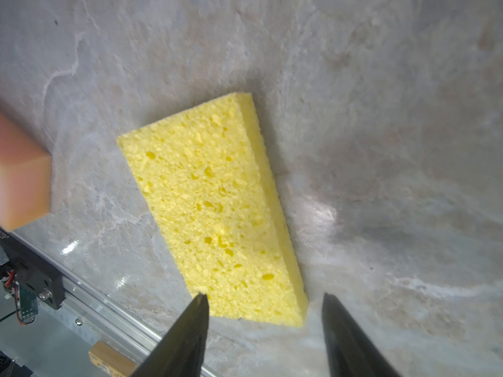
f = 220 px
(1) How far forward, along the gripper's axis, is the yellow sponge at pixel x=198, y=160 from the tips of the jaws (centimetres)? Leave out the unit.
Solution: 3.5
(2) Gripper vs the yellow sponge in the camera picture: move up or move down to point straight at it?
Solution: up
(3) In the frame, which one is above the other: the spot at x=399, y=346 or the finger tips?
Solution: the finger tips
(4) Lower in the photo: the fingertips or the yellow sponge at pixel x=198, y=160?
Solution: the fingertips
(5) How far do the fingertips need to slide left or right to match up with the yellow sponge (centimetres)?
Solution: left: 3.0
